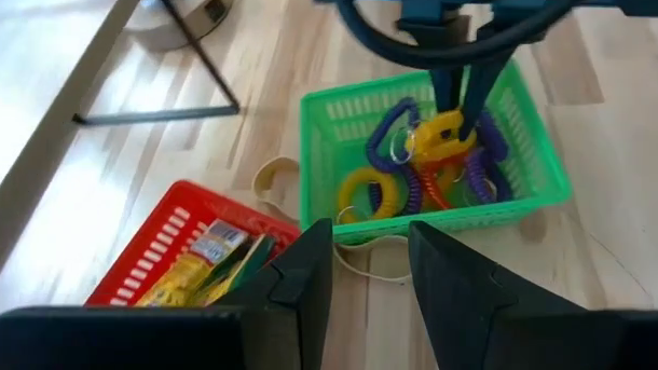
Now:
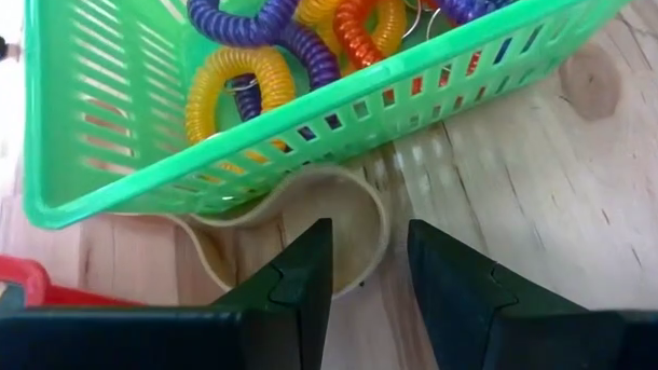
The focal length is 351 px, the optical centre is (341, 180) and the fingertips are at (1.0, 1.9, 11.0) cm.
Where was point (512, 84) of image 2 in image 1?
[496, 223]
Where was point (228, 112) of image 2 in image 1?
[357, 193]
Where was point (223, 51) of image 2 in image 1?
[369, 168]
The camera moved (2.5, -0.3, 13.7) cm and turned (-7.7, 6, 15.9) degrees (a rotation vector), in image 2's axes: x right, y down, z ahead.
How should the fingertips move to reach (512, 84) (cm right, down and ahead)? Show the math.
In image 1: (496, 223)
Lens distortion: small
With the camera's turn undone = (496, 223) rotated by (7.7, -6, -15.9) degrees = (453, 138)
Shift in x = 453 - 512 = -59 px
Pixels from centre = 453 - 341 = 112 px
Depth = (focal length · move right - pixels from centre · move ahead) / shift = (351 · 2.5 - 112 · 13.7) / (-59) = (877.5 - 1534.4) / (-59) = -656.9 / (-59) = 11.1 cm
Right of the camera = (x - centre x) · depth / focal length = (512 - 341) · 11.1 / 351 = 5.4 cm
Down from the camera = (y - centre y) · depth / focal length = (84 - 180) · 11.1 / 351 = -3.0 cm
Offset = (right, down, depth) - fingertips = (5.4, -3.0, 11.1) - (1.0, 1.9, 11.0) = (4.4, -4.9, 0.1) cm
Between the fingers? no
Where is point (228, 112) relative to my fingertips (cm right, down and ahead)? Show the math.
In image 1: (357, 193)
Lens distortion: small
With the camera's turn undone = (357, 193) rotated by (7.7, -6, -15.9) degrees = (317, 146)
Shift in x = 317 - 228 = 89 px
Pixels from centre = 317 - 341 = -24 px
Depth = (focal length · move right - pixels from centre · move ahead) / shift = (351 · 2.5 - (-24) · 13.7) / 89 = (877.5 - (-328.8)) / 89 = 1206.3 / 89 = 13.6 cm
Right of the camera = (x - centre x) · depth / focal length = (228 - 341) · 13.6 / 351 = -4.4 cm
Down from the camera = (y - centre y) · depth / focal length = (112 - 180) · 13.6 / 351 = -2.6 cm
Offset = (right, down, depth) - fingertips = (-4.4, -2.6, 13.6) - (1.0, 1.9, 11.0) = (-5.4, -4.5, 2.6) cm
Between the fingers? no
